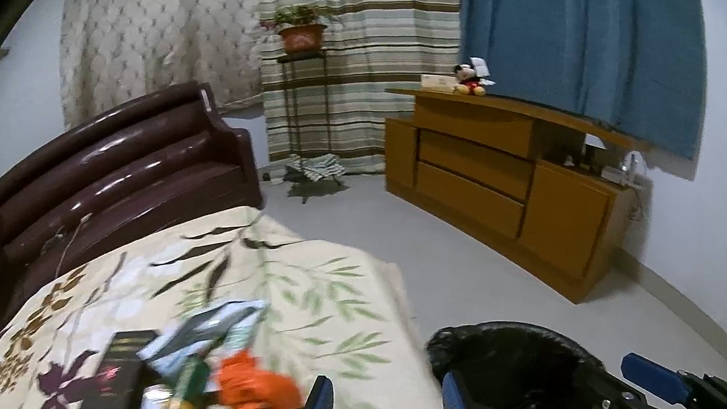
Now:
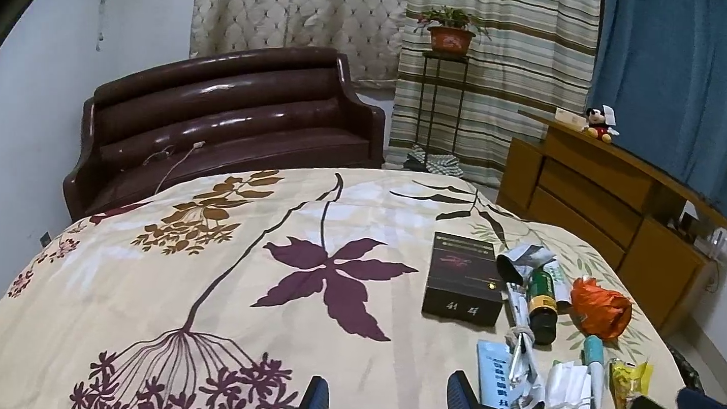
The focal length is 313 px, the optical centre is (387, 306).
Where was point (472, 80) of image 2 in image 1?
[335, 72]
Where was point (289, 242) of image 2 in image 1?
[49, 368]
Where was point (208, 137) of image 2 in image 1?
[94, 207]
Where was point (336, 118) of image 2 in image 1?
[207, 150]
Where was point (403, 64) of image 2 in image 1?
[266, 76]
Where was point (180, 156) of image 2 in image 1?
[70, 236]
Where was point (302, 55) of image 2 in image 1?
[163, 97]
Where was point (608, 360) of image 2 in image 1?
out of view
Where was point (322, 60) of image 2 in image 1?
[184, 97]
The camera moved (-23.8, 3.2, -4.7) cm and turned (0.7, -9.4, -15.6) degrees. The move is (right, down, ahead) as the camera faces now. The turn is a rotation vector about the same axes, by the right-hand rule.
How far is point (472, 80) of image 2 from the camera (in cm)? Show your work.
Same point in image 1: (335, 72)
Lens distortion: too large to triangulate
Depth ≈ 169.8 cm
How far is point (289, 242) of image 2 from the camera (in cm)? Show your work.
Same point in image 1: (49, 368)
Lens distortion: too large to triangulate
Depth ≈ 27.2 cm
